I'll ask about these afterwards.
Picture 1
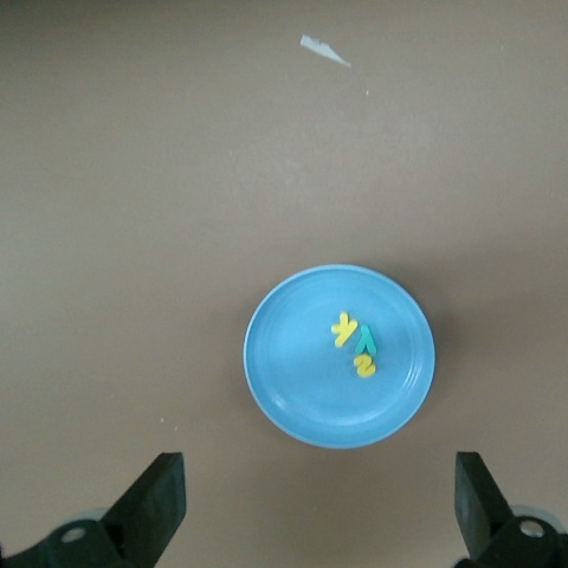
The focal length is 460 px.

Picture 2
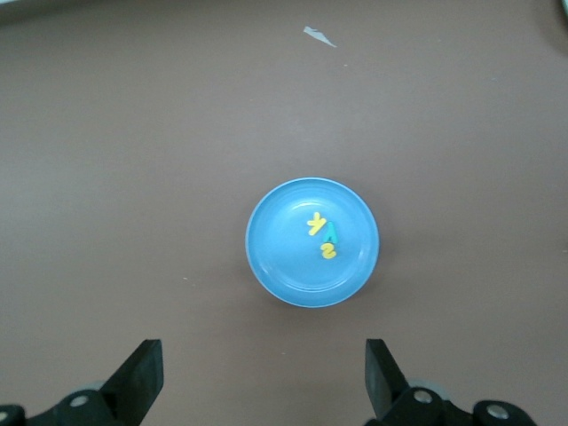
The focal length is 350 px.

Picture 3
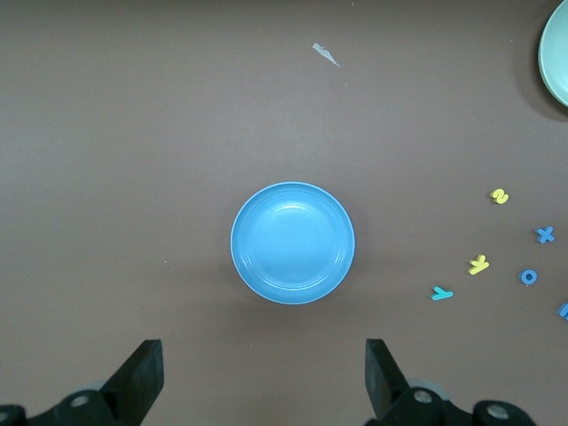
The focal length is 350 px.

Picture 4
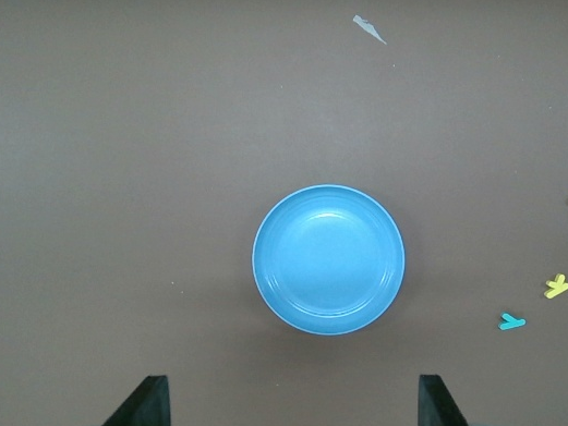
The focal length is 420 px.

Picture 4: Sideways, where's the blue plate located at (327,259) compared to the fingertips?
Right 1.7 cm.

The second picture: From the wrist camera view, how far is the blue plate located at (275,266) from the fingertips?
37.2 cm.

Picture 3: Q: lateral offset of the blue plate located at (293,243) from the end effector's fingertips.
Right 2.0 cm.

